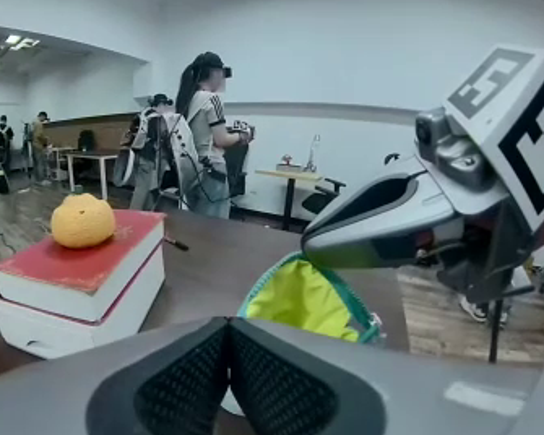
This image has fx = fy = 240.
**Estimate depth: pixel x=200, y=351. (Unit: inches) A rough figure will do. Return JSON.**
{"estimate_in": 3}

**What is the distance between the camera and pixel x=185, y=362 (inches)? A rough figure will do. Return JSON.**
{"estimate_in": 3}

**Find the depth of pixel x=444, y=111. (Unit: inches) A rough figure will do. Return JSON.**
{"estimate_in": 6}

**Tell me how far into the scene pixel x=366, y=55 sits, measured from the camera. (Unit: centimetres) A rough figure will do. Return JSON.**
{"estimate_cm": 233}

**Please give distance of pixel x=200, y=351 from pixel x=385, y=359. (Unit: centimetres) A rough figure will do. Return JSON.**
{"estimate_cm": 7}

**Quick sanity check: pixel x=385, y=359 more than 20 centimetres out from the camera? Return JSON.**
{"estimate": false}

